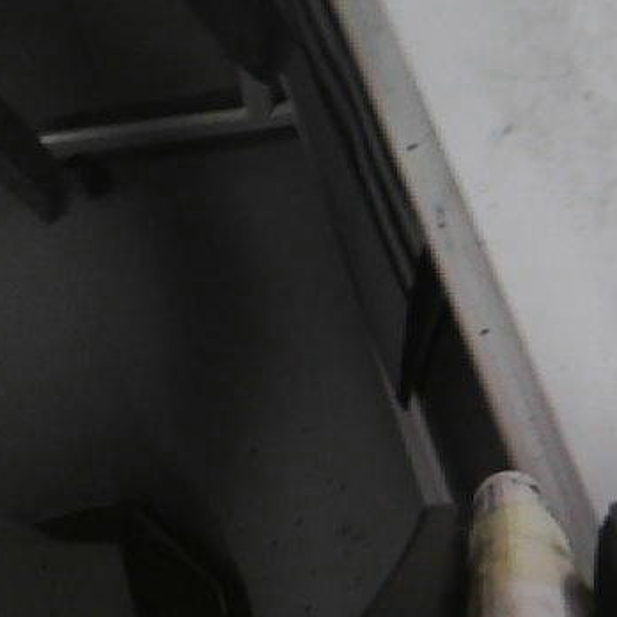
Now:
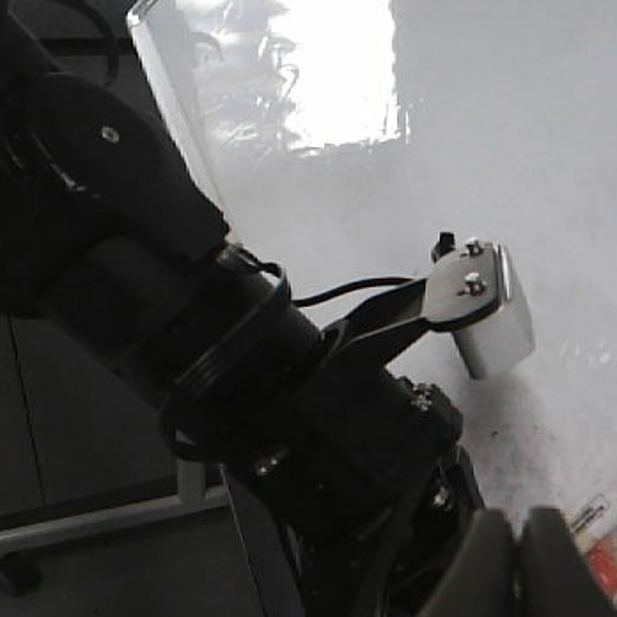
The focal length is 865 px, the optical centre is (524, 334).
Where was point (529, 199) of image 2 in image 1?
out of view
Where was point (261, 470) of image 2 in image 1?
moved
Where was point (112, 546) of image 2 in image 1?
[181, 157]
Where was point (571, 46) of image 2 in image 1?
out of view
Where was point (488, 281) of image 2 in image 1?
out of view
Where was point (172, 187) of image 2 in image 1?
moved
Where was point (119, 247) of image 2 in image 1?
moved
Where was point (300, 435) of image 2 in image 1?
moved
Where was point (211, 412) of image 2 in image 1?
moved
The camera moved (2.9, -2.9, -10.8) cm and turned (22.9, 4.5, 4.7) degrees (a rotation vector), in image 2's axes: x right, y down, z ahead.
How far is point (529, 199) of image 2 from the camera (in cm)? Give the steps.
Same point in image 1: out of view, so can't triangulate
Estimated depth ≈ 44.4 cm
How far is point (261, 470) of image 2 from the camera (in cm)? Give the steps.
Same point in image 1: it moved, so can't triangulate
Estimated depth ≈ 27.6 cm
